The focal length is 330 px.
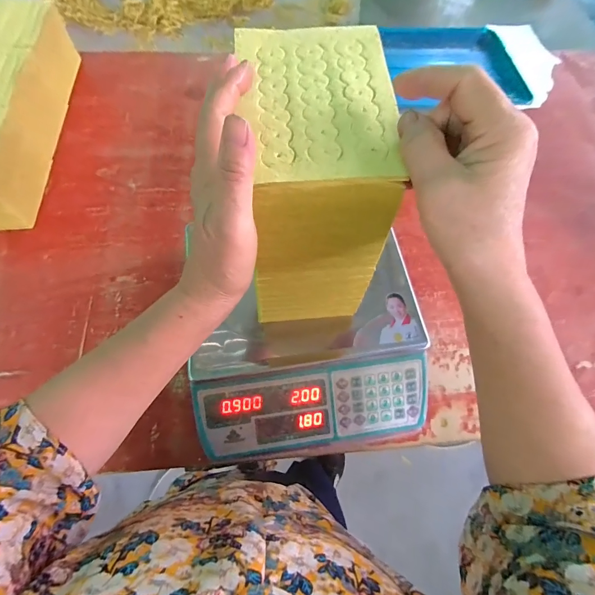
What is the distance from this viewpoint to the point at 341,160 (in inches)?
8.46

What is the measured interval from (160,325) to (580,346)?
621 mm

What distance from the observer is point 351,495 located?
1225mm

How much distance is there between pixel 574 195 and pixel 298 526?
30.51 inches

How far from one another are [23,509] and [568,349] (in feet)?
2.260

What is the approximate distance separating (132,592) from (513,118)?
334 mm

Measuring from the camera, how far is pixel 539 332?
206mm

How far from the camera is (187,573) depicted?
19.7 centimetres

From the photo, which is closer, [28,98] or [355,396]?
[355,396]

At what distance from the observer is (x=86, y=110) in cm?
68.8

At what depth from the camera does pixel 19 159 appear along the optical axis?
1.804ft

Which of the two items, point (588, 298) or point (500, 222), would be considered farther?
point (588, 298)

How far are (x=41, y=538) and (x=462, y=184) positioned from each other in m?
0.362

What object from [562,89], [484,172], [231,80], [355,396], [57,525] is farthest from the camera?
[562,89]

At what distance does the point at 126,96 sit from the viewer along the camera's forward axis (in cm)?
71.6

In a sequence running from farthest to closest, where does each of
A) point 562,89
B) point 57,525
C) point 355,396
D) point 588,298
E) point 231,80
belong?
1. point 562,89
2. point 588,298
3. point 355,396
4. point 57,525
5. point 231,80

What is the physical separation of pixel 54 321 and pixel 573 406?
62.5 cm

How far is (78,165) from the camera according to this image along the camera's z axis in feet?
2.058

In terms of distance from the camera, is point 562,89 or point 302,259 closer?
point 302,259

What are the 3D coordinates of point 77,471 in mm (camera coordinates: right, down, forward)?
(-159, 126, 234)

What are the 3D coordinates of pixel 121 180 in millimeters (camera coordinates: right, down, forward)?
(-344, -229, 630)

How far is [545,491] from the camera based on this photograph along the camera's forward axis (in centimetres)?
23.3

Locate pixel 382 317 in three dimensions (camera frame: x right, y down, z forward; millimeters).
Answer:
(108, 25, 415)
